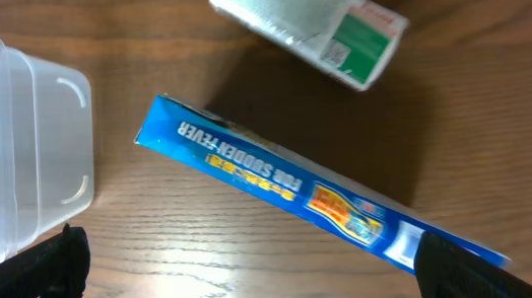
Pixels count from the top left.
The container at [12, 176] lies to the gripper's left.
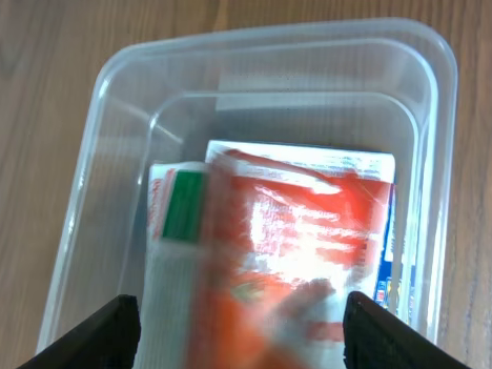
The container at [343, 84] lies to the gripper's right.
